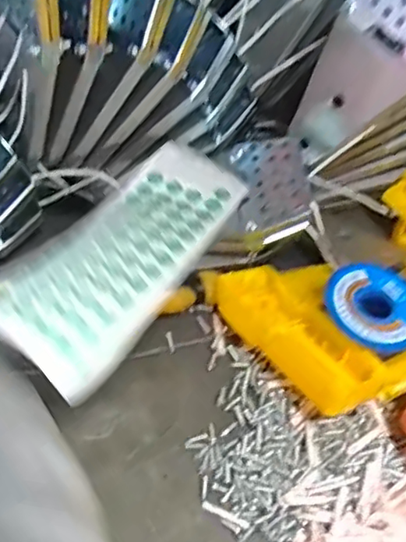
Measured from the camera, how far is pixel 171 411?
379 millimetres

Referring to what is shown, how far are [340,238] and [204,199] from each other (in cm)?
16.0

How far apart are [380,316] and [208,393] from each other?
119 millimetres

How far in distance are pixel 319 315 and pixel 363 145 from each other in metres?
0.135

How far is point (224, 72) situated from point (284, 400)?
219 millimetres

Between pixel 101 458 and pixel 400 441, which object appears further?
pixel 400 441

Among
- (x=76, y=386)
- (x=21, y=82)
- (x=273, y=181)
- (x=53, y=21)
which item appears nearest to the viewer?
(x=76, y=386)

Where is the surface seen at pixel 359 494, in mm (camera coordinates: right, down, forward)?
(89, 131, 359)

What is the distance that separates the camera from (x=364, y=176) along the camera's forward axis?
0.487 metres

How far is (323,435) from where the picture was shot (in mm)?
381

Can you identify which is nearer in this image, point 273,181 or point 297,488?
point 297,488

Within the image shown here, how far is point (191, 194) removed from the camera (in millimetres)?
346

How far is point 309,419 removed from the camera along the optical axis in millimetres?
385

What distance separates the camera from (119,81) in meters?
0.342

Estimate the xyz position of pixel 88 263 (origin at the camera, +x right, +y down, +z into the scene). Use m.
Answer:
(-0.056, -0.003, 0.271)

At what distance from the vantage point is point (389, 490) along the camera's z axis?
36.0 cm

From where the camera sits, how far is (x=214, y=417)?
0.382 metres

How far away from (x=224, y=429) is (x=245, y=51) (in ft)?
0.846

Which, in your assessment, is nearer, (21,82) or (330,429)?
(21,82)

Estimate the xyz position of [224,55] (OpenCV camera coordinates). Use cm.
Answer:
(1.1, -13.8, 37.7)

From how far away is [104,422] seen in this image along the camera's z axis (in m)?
0.363

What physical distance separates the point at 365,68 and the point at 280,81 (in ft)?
0.245

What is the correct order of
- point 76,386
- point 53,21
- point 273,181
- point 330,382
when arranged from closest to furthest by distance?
point 76,386
point 53,21
point 330,382
point 273,181
